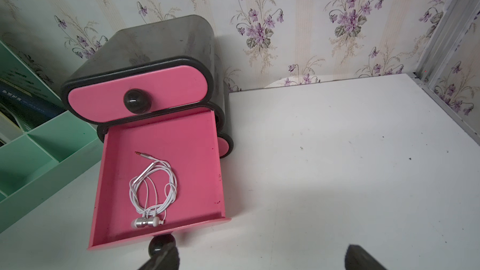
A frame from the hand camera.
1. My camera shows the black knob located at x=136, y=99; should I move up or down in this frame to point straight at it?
Up.
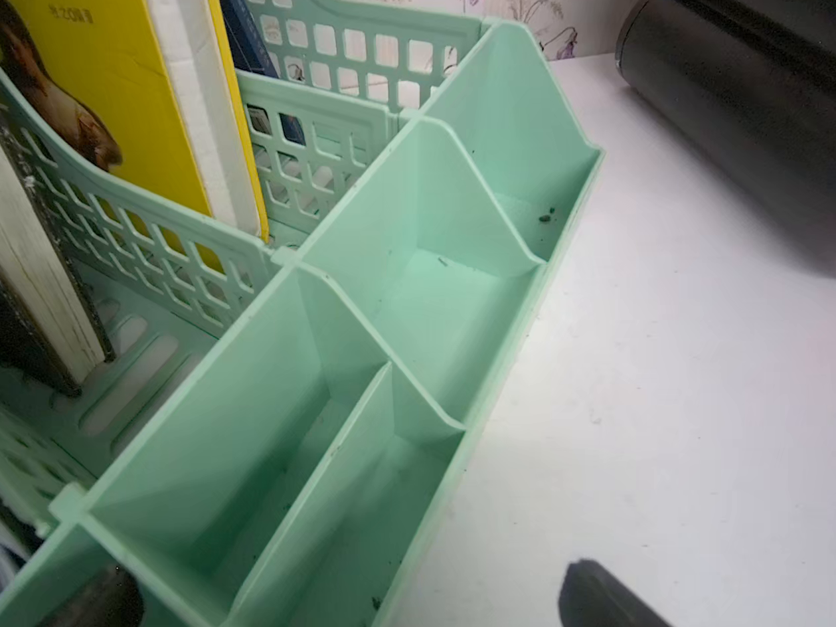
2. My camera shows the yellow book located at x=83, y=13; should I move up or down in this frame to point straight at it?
Up.
